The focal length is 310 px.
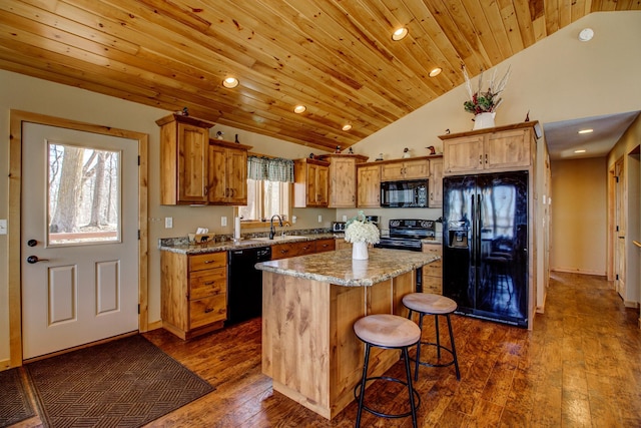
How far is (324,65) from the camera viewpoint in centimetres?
341

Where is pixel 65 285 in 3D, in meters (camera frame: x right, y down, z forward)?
(-2.34, 0.65, 2.84)

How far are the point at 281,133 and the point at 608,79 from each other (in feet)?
13.6

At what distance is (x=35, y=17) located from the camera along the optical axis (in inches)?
84.0

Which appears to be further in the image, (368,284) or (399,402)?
(399,402)

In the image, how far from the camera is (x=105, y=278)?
3090 mm

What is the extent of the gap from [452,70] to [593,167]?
178 inches

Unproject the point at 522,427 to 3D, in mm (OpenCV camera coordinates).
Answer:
(1216, 1285, 1858)

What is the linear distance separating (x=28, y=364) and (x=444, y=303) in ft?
11.4

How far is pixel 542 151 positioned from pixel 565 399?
3.08 metres

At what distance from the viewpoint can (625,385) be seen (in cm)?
232

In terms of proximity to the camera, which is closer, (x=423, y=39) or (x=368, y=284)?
(x=368, y=284)

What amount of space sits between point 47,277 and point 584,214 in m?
8.75

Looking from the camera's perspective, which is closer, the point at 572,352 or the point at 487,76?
the point at 572,352

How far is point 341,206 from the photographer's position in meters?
5.40

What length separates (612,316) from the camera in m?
3.85

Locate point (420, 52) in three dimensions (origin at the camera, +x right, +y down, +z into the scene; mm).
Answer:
(1169, -1892, 3619)

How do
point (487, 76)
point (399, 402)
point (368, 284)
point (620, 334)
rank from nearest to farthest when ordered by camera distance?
point (368, 284), point (399, 402), point (620, 334), point (487, 76)

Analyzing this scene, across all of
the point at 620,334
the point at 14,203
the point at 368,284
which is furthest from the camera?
the point at 620,334

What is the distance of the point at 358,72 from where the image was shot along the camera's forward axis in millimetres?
3693

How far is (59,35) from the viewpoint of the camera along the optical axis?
2.29m

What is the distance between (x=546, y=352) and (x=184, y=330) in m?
3.50

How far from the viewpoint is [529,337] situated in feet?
10.7
